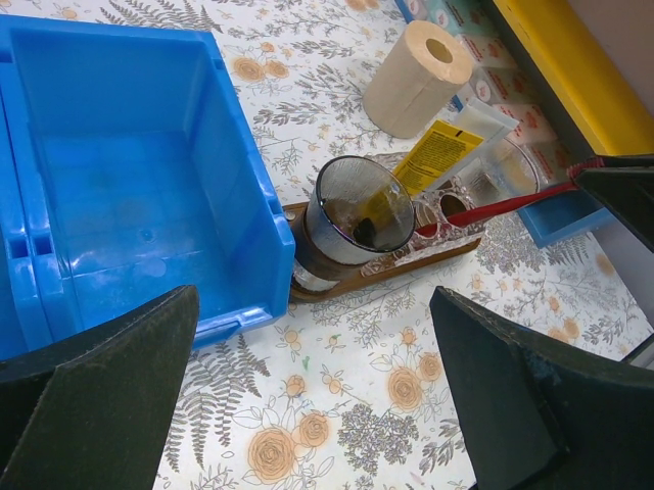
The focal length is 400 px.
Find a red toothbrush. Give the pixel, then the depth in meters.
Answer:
[501, 204], 0.345 meters

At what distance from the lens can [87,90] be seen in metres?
0.323

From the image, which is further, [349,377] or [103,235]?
[349,377]

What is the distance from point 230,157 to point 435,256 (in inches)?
9.89

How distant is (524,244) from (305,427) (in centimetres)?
42.2

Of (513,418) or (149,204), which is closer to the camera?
(513,418)

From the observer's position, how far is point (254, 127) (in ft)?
1.508

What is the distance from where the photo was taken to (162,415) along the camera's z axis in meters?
0.118

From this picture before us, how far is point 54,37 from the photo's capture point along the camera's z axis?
10.85 inches

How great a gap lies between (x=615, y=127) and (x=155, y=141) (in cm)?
57.5

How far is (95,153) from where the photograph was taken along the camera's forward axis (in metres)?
0.363

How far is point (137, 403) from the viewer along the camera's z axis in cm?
10.1

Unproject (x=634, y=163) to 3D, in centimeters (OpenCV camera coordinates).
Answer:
(22.9, -6.2, 28.8)

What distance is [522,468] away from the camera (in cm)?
8.5

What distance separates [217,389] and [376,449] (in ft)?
0.506

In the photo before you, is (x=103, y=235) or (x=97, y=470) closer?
(x=97, y=470)

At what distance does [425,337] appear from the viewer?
0.435 metres

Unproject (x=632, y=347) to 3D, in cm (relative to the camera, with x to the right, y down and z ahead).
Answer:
(46.2, 14.6, 58.4)
